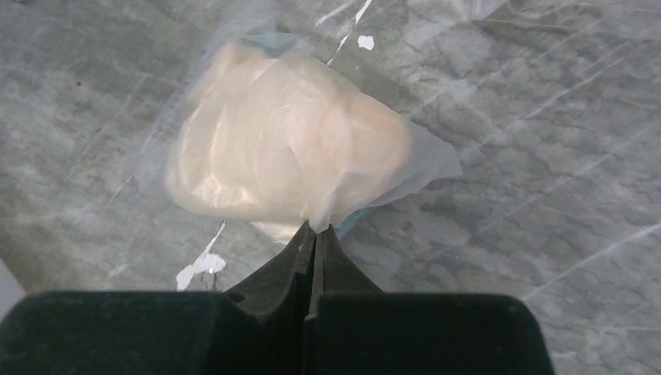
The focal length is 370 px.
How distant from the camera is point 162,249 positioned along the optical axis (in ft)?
0.590

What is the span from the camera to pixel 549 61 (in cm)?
15.5

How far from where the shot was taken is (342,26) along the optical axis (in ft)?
0.514

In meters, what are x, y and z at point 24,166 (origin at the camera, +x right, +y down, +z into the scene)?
(-0.148, -0.010, 0.176)

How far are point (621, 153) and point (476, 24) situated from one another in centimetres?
8.6

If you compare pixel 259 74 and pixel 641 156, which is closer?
pixel 259 74

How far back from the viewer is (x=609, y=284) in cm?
17.1

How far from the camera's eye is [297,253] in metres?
0.107

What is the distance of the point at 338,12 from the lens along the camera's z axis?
6.13 inches

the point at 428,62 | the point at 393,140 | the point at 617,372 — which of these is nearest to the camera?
the point at 393,140

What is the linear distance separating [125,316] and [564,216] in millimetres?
183

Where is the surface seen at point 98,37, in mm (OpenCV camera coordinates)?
(-104, -67, 163)

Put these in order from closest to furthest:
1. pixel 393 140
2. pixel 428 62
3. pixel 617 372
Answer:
1. pixel 393 140
2. pixel 428 62
3. pixel 617 372

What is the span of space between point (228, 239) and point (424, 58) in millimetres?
122

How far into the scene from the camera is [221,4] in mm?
158

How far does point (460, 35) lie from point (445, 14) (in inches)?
0.43

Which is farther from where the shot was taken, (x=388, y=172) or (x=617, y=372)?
(x=617, y=372)

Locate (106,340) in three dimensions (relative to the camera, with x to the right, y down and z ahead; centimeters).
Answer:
(-1.9, 1.3, 3.1)

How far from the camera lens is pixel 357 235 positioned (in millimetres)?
173

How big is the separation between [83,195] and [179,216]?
0.049 meters

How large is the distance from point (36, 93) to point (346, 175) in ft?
0.502

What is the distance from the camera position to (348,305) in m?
0.033
